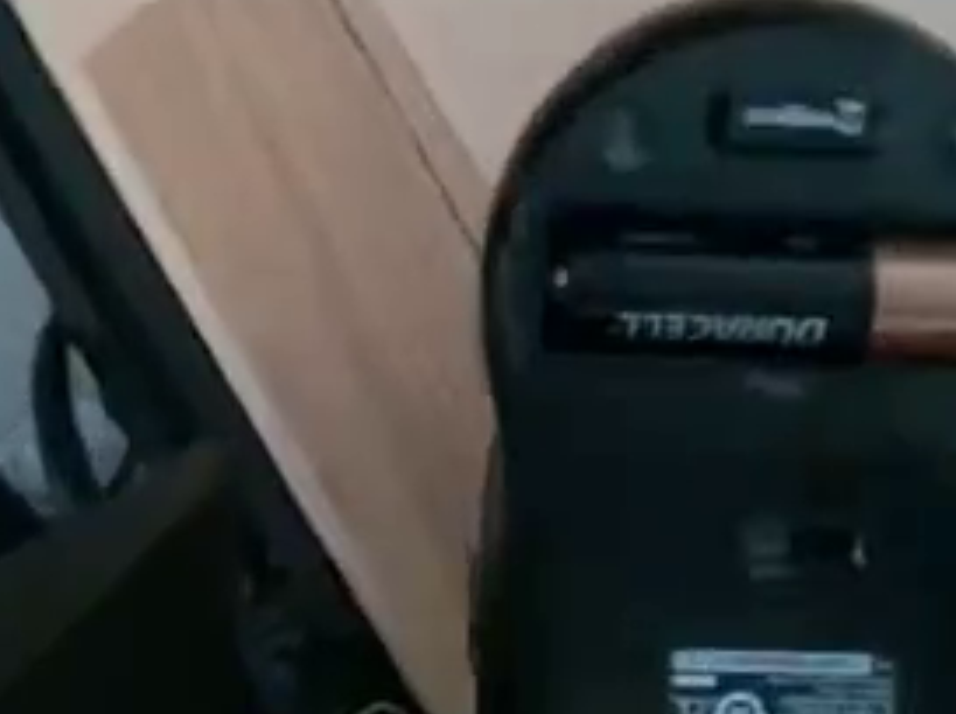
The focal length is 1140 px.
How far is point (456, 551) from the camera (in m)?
0.17
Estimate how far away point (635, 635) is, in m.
0.11
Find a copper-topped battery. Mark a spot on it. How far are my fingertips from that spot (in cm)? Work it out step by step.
Where the fingertips would meet: pixel (564, 491), depth ≈ 10.9 cm
Copper-topped battery: pixel (947, 281), depth ≈ 10.3 cm
Forward = object depth - fingertip depth = 10.3 - 10.9 = -0.6 cm
Right of the fingertips ≈ 3.4 cm
Down from the fingertips ≈ -2.0 cm
Distance = sqrt(forward^2 + right^2 + down^2) = sqrt((-0.6)^2 + 3.4^2 + (-2.0)^2) = 4.0 cm
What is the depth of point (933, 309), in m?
0.10
